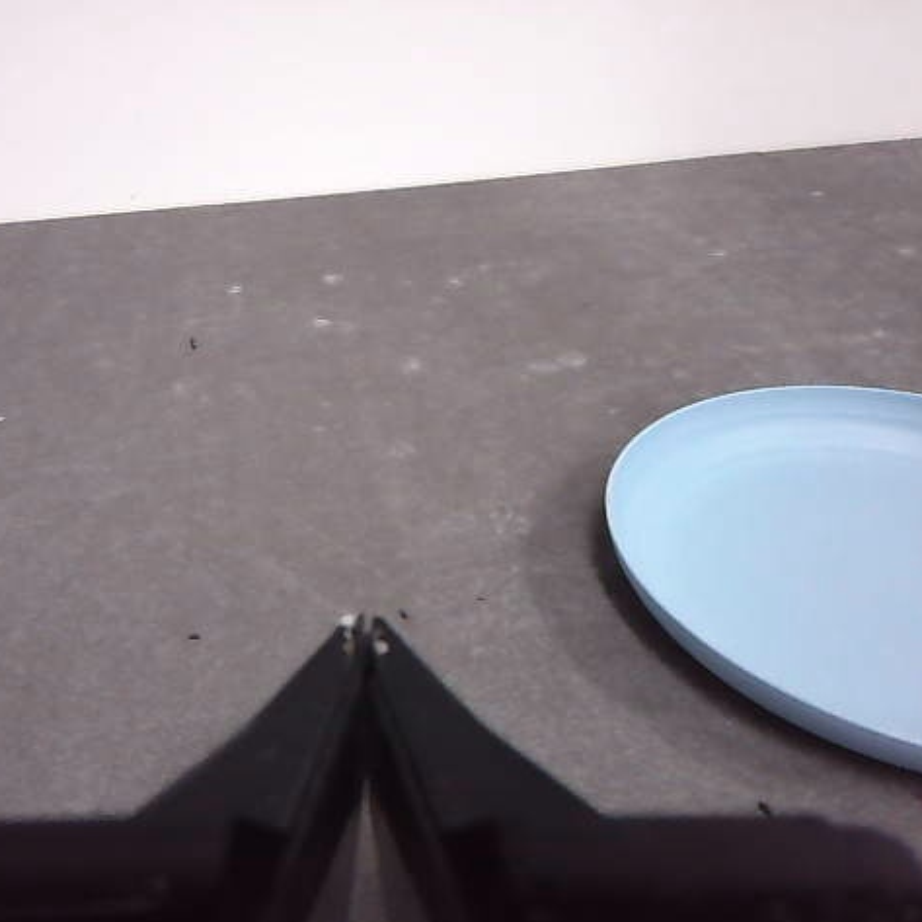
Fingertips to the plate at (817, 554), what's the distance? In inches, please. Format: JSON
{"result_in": 9.8}
